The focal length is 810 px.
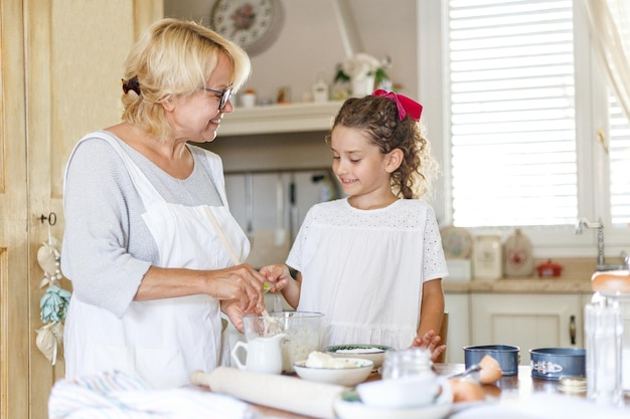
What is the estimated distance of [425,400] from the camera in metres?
1.05

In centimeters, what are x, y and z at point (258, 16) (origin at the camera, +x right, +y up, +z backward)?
(-29, 99, -414)

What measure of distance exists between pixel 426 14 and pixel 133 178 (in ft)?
8.49

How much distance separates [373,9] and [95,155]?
2.64 metres

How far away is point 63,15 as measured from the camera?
272 centimetres

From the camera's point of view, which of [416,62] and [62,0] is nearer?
[62,0]

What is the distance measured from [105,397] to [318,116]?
9.10ft

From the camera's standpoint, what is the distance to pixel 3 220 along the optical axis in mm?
2463

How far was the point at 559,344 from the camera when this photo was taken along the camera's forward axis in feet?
11.0

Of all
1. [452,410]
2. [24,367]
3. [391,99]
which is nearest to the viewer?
[452,410]

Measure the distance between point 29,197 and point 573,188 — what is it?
2.40m

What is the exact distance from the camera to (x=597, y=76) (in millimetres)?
3732

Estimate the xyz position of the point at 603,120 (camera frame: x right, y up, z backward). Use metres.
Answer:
(1.32, 0.41, -3.71)

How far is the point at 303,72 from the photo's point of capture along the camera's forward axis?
161 inches

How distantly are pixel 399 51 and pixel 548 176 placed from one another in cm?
94

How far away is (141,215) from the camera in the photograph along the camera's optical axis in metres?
1.65

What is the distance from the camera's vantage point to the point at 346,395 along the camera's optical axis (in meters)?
1.10

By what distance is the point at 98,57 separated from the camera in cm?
283

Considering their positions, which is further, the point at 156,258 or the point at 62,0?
the point at 62,0

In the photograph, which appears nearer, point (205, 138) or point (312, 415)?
point (312, 415)

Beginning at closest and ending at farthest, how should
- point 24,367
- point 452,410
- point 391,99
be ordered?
point 452,410 < point 391,99 < point 24,367

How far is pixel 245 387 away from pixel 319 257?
32.6 inches

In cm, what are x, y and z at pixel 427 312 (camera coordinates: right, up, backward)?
(26, -24, -191)
